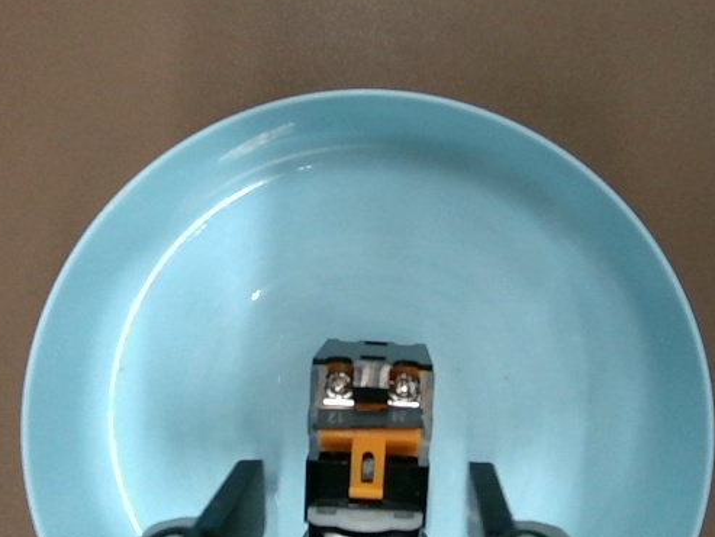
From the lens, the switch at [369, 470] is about 13 cm away.
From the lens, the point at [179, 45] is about 17 cm away.
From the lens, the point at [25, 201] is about 18 cm away.
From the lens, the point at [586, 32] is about 16 cm away.
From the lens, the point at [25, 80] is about 18 cm away.
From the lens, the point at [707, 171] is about 16 cm away.
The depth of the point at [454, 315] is 16 cm.
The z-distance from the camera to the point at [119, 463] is 17 cm.
